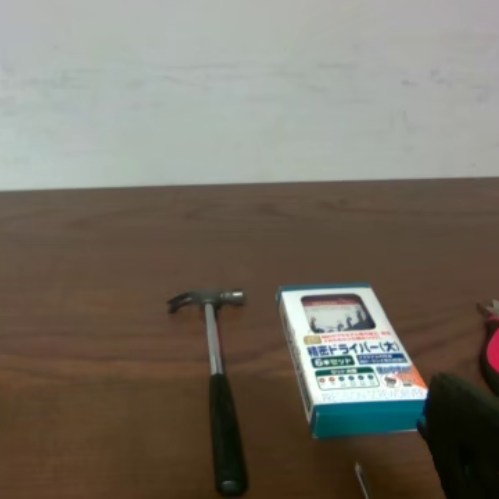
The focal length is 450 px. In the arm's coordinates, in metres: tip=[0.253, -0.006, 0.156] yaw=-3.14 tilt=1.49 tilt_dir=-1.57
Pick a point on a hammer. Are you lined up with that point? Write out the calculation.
Hammer: at (229, 463)
Spot straight below the gripper: below the picture
Gap right in the picture ~ 0.006 m
Gap up in the picture ~ 0.096 m
Picture right, in the arm's axes = (cos(yaw), sin(yaw)) = (cos(-3.14), sin(-3.14)) = (-1.000, -0.002)
Picture up, in the arm's axes = (-sin(yaw), cos(yaw)) = (0.002, -1.000)
Move = gap right * picture right + gap up * picture up = 0.006 * (-1.000, -0.002) + 0.096 * (0.002, -1.000) = (-0.006, -0.096) m
Target = tip + move = (0.253, -0.006) + (-0.006, -0.096) = (0.247, -0.102) m
Length of the move = sqrt((-0.006)**2 + (-0.096)**2) = 0.096 m
Lined up (within 0.02 m)? 0.096 >= 0.02, so no
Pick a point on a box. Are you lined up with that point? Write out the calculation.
Box: at (362, 386)
Spot straight below the gripper: below the picture
Gap right in the picture ~ 0.093 m
Gap up in the picture ~ 0.140 m
Picture right, in the arm's axes = (cos(yaw), sin(yaw)) = (cos(-3.14), sin(-3.14)) = (-1.000, -0.002)
Picture up, in the arm's axes = (-sin(yaw), cos(yaw)) = (0.002, -1.000)
Move = gap right * picture right + gap up * picture up = 0.093 * (-1.000, -0.002) + 0.140 * (0.002, -1.000) = (-0.093, -0.140) m
Target = tip + move = (0.253, -0.006) + (-0.093, -0.140) = (0.160, -0.146) m
Length of the move = sqrt((-0.093)**2 + (-0.140)**2) = 0.168 m
Lined up (within 0.02 m)? 0.168 >= 0.02, so no
